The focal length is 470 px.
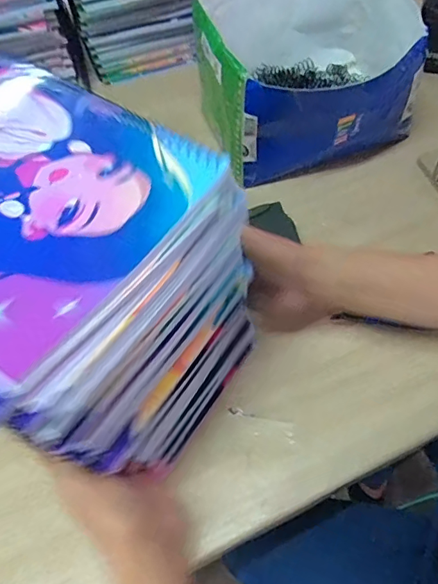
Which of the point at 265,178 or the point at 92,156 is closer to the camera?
the point at 92,156

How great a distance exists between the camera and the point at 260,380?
16.21 inches

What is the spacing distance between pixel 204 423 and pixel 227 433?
22mm

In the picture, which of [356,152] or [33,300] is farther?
[356,152]

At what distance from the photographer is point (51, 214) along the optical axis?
23.5 centimetres

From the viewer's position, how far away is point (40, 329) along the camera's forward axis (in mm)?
202

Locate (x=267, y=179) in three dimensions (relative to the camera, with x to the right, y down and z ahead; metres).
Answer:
(0.057, -0.130, 0.539)

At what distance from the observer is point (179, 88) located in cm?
64.0

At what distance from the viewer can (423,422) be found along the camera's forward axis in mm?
390

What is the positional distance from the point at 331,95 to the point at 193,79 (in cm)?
26.5

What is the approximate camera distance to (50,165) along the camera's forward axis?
25.3cm

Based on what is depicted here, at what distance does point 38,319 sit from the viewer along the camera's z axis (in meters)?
0.205

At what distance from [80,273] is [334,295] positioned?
21.5 cm

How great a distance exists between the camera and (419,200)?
0.505m

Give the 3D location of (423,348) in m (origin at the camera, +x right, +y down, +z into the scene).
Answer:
(0.187, 0.051, 0.416)

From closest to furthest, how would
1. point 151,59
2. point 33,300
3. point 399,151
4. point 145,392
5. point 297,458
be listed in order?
point 33,300, point 145,392, point 297,458, point 399,151, point 151,59

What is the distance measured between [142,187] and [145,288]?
0.171 feet

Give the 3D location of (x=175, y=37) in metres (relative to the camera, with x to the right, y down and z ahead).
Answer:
(-0.058, -0.350, 0.650)

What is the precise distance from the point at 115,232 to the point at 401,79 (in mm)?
370

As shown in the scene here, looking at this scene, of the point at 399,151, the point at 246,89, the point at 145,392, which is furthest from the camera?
the point at 399,151

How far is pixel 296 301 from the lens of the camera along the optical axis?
37.6cm

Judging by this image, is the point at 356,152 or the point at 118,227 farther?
the point at 356,152

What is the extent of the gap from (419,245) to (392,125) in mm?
143
